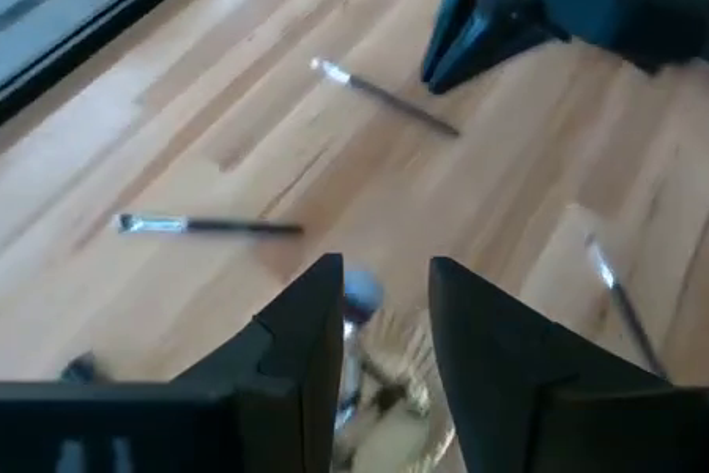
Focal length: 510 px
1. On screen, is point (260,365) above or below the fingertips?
Below.
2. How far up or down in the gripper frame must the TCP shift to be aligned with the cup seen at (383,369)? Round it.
Down 16 centimetres.
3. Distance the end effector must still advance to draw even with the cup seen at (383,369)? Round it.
16 centimetres.
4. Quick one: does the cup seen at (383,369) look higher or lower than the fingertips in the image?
Lower.
